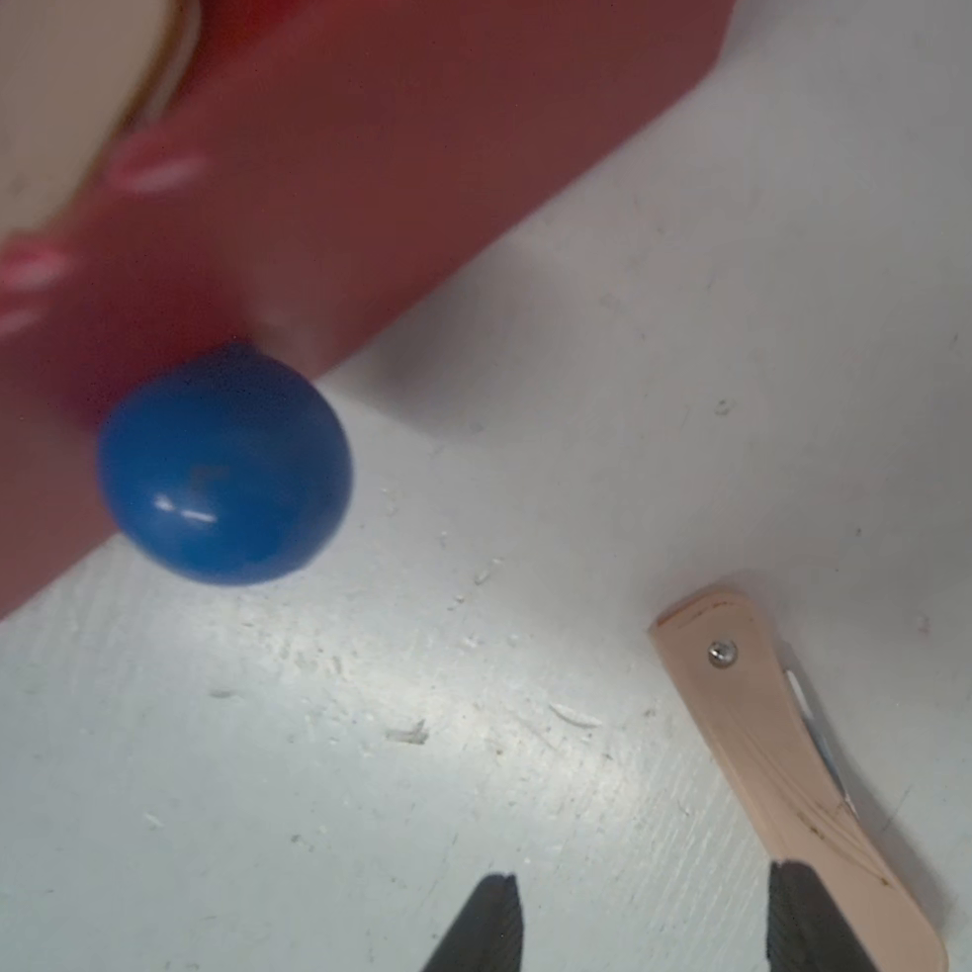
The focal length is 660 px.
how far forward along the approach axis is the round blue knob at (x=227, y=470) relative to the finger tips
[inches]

0.6 inches or so.

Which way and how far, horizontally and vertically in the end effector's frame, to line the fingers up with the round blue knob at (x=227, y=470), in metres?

To line the gripper up with the round blue knob at (x=227, y=470) in its own frame, it should move 0.049 metres to the left and 0.055 metres up.

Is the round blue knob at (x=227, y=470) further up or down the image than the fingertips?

In the image, the round blue knob at (x=227, y=470) appears further up.

